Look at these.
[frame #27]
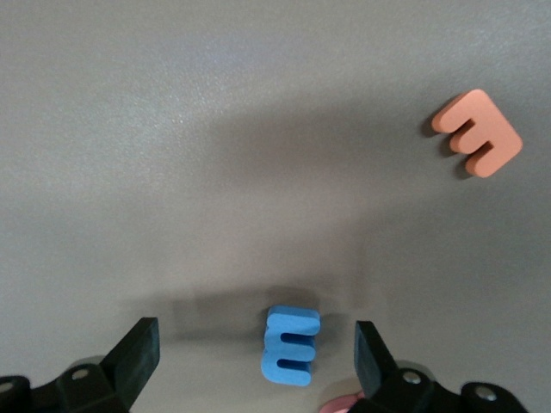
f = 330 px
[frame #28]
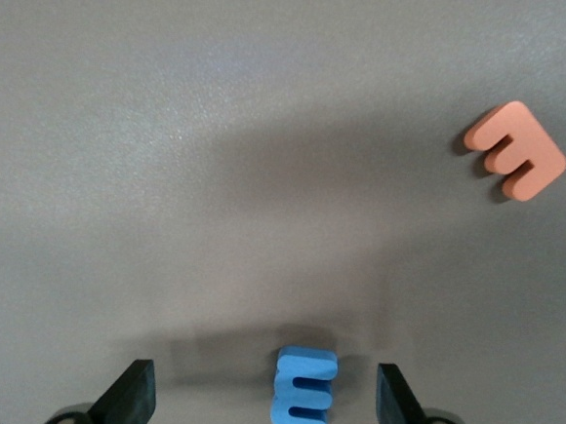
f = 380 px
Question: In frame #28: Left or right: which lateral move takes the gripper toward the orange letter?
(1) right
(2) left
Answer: (1)

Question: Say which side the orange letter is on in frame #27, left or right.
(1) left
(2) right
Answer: (2)

